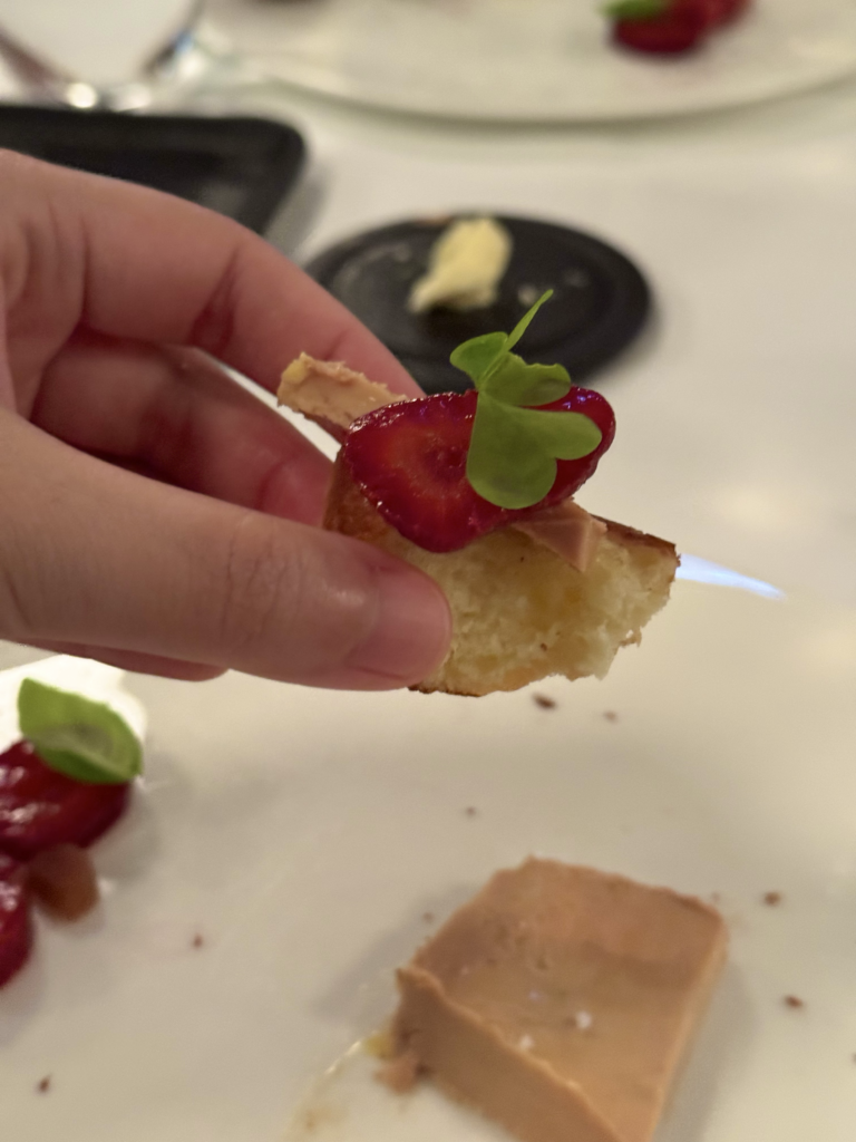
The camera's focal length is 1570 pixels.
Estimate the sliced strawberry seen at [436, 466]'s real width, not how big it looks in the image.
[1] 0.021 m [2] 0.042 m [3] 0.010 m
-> [1]
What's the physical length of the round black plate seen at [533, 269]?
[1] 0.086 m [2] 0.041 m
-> [1]
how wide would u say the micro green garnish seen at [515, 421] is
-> 0.015 m
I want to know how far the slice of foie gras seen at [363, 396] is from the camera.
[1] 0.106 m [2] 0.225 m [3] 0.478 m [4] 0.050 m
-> [2]
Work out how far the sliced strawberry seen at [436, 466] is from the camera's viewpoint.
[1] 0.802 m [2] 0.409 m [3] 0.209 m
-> [3]
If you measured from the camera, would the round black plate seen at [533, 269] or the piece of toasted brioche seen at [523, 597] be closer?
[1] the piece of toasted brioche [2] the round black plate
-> [1]
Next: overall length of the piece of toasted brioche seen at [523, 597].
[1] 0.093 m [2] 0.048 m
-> [2]
